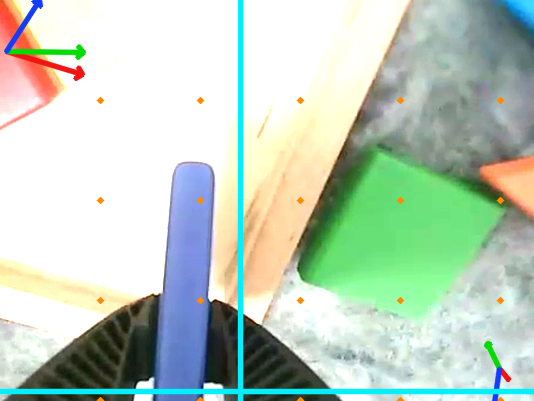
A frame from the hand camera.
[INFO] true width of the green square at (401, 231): 4 cm.
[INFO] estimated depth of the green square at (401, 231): 13 cm.
